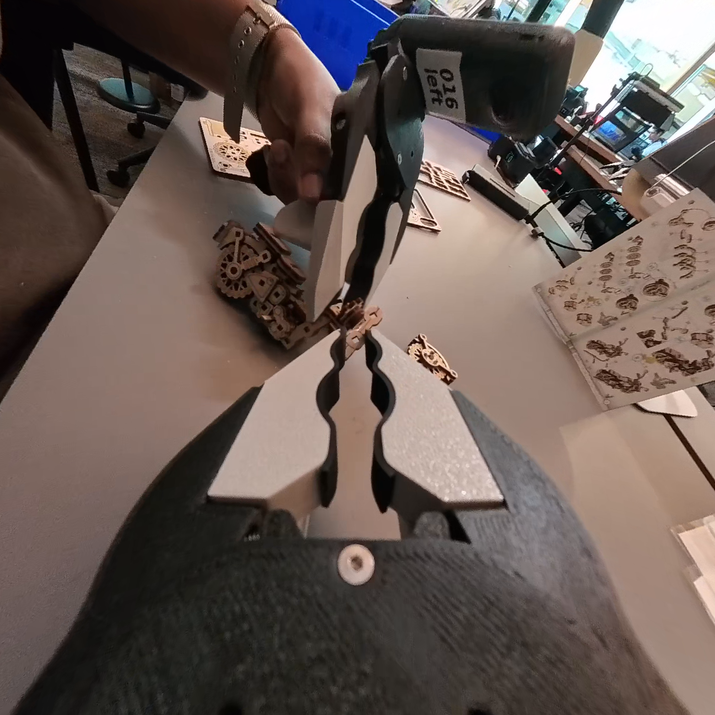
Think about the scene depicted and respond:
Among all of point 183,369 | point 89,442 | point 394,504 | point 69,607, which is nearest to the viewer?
point 394,504

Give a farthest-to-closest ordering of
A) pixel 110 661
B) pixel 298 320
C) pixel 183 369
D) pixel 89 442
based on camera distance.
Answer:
pixel 298 320 > pixel 183 369 > pixel 89 442 > pixel 110 661

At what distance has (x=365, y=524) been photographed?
0.157 m

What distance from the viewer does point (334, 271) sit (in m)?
0.165

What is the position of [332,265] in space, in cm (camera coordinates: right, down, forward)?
(-1.3, -5.0, 16.3)

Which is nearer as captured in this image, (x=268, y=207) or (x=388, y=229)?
(x=388, y=229)

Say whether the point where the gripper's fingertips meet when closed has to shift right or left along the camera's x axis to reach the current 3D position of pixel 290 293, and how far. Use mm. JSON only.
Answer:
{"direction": "left", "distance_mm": 40}

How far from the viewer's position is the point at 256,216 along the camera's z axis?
0.832ft

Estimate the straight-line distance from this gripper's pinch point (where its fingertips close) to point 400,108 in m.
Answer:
0.136

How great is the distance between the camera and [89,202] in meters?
0.198

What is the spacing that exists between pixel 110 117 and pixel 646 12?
6635 millimetres

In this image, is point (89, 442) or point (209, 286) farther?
point (209, 286)

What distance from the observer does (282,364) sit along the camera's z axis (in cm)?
18.8

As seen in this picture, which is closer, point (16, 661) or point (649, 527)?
point (16, 661)

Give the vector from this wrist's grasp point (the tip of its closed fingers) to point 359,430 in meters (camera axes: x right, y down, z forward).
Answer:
(0.001, 0.060, 0.033)

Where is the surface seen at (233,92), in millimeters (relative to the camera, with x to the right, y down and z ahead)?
(-86, -183, 207)

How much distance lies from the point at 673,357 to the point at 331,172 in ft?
1.173

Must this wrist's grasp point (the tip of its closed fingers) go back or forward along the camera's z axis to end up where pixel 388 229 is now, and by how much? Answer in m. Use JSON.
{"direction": "forward", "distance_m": 0.050}

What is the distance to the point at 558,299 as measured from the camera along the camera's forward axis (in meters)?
0.370

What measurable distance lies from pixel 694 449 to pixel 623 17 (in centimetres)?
691.2

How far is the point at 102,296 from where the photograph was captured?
0.539 feet

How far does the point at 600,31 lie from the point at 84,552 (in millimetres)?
3175

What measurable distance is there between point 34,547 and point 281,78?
0.265 meters

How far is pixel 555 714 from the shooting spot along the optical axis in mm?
37

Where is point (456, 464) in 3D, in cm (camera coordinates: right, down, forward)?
(2.3, 2.5, 7.1)

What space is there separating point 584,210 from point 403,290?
2.852 metres

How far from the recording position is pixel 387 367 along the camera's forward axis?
4.11 inches
